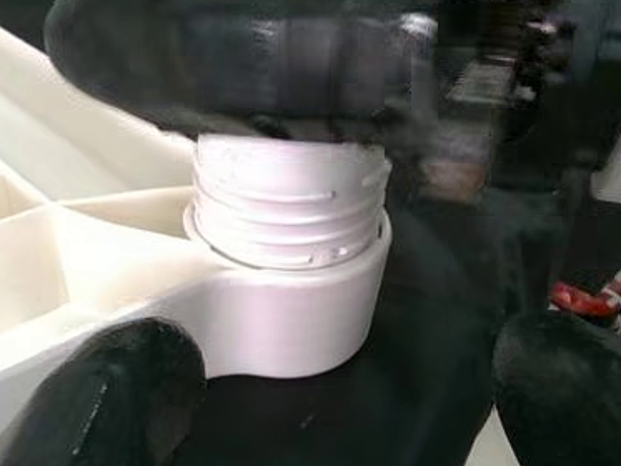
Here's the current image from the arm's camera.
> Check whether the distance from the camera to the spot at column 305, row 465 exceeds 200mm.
No
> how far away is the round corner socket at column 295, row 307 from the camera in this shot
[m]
0.150
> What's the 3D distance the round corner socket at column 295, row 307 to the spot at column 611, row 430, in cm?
8.8
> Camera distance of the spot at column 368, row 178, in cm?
13.8
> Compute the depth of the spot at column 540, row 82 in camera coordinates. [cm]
10.4
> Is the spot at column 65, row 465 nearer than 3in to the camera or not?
Yes
